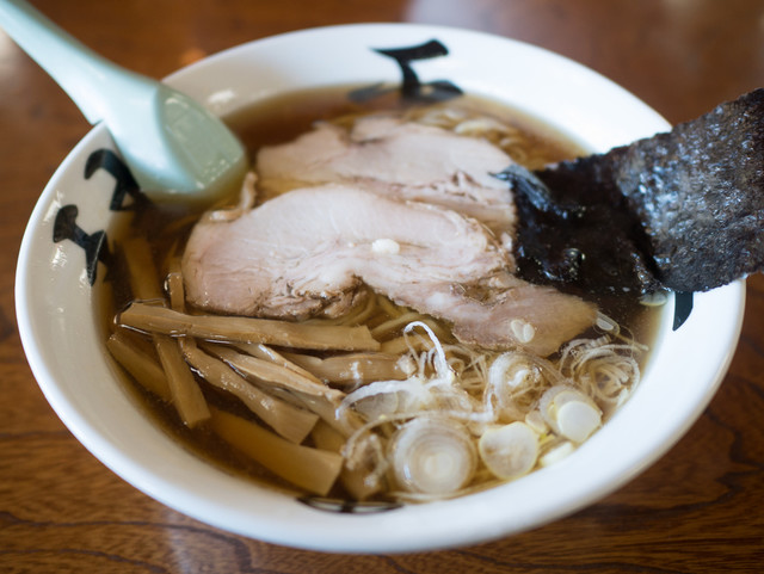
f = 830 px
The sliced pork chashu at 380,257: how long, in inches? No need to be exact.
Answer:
5 inches
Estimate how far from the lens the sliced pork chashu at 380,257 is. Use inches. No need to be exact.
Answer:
11 inches
